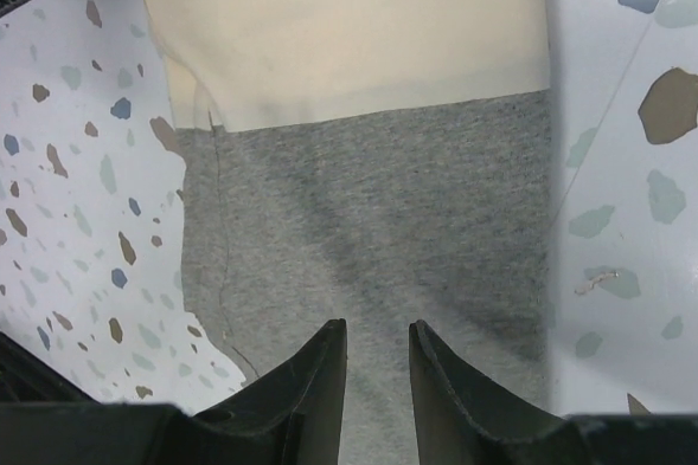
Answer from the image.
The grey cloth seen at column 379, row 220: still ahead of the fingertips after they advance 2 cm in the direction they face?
yes
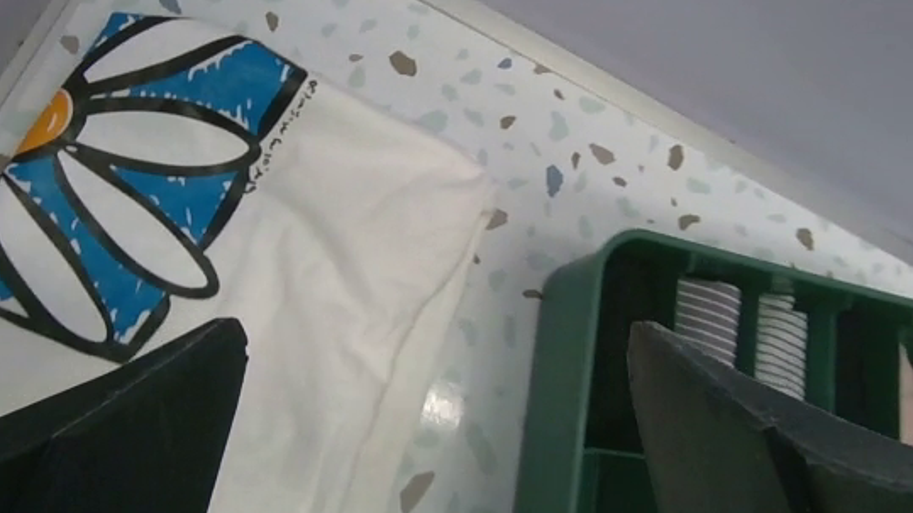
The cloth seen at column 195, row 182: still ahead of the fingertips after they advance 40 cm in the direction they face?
no
